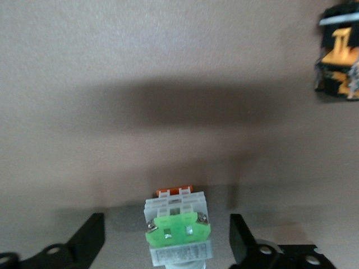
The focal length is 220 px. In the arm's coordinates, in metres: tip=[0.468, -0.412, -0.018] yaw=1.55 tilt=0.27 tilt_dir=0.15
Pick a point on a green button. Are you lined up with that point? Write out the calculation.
Green button: pixel (176, 235)
Spot straight below the gripper: (167, 219)
Error right in the picture ≈ 0.006 m
Error up in the picture ≈ 0.015 m (measured parallel to the ground, though from here the point appears below the landing spot)
Picture right, in the arm's axes = (cos(yaw), sin(yaw)) = (cos(1.55), sin(1.55)) = (0.021, 1.000)
Picture up, in the arm's axes = (-sin(yaw), cos(yaw)) = (-1.000, 0.021)
Move = error right × picture right + error up × picture up = 0.006 × (0.021, 1.000) + 0.015 × (-1.000, 0.021) = (-0.015, 0.006) m
Target = tip + move = (0.468, -0.412) + (-0.015, 0.006) = (0.453, -0.406) m
Length of the move = √((-0.015)² + 0.006²) = 0.016 m
Lined up (within 0.02 m)? 0.016 < 0.02, so yes
